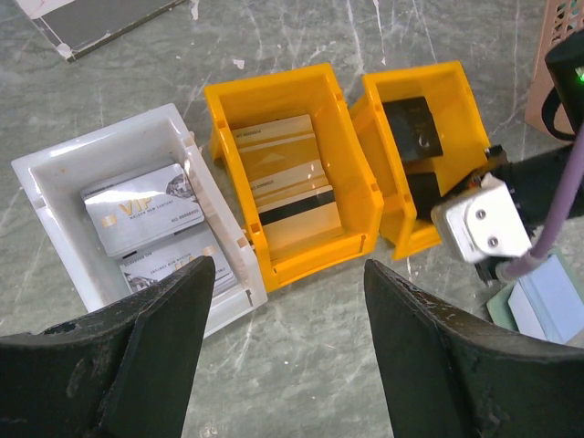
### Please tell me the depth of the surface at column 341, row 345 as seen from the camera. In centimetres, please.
36.6

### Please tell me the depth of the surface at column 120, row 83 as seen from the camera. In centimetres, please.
34.9

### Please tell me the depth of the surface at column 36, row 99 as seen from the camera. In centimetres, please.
32.6

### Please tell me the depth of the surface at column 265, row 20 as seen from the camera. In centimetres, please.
40.4

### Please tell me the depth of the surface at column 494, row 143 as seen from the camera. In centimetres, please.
46.5

